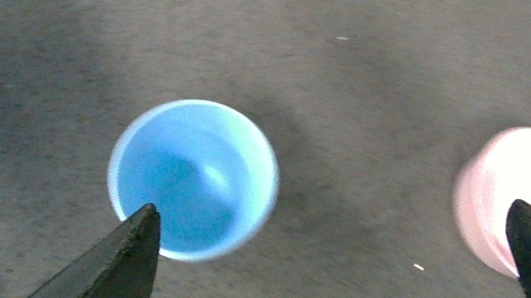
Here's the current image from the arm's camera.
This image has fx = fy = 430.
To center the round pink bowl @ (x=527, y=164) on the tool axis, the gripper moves 7.4 inches right and 5.7 inches down.
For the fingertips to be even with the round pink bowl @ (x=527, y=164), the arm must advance 8.6 inches.
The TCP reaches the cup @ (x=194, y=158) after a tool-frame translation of 2.8 inches left, 3.4 inches down and 5.7 inches forward.
